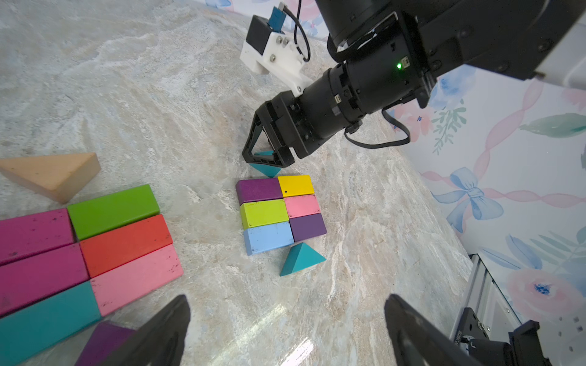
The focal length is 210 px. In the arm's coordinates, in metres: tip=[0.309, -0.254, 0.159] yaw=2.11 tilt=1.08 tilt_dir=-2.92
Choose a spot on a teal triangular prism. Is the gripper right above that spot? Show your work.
Teal triangular prism: at (301, 258)
Spot straight below the gripper: (216, 308)
Error right in the picture ≈ 0.086 m
Error up in the picture ≈ 0.049 m
Picture right, in the arm's axes = (cos(yaw), sin(yaw)) = (cos(2.11), sin(2.11)) = (-0.513, 0.858)
Picture up, in the arm's axes = (-sin(yaw), cos(yaw)) = (-0.858, -0.513)
Move = error right × picture right + error up × picture up = 0.086 × (-0.513, 0.858) + 0.049 × (-0.858, -0.513) = (-0.086, 0.049) m
Goal = tip + move = (0.309, -0.254) + (-0.086, 0.049) = (0.223, -0.205) m
Length of the move = √((-0.086)² + 0.049²) = 0.099 m
Lined up (within 0.02 m)? 0.099 ≥ 0.02, so no
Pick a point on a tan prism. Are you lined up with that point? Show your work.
Tan prism: at (50, 174)
Spot straight below the gripper: (216, 308)
Error right in the picture ≈ -0.148 m
Error up in the picture ≈ 0.084 m
Picture right, in the arm's axes = (cos(yaw), sin(yaw)) = (cos(2.11), sin(2.11)) = (-0.513, 0.858)
Picture up, in the arm's axes = (-sin(yaw), cos(yaw)) = (-0.858, -0.513)
Move = error right × picture right + error up × picture up = -0.148 × (-0.513, 0.858) + 0.084 × (-0.858, -0.513) = (0.004, -0.170) m
Goal = tip + move = (0.309, -0.254) + (0.004, -0.170) = (0.313, -0.424) m
Length of the move = √(0.004² + (-0.170)²) = 0.170 m
Lined up (within 0.02 m)? 0.170 ≥ 0.02, so no
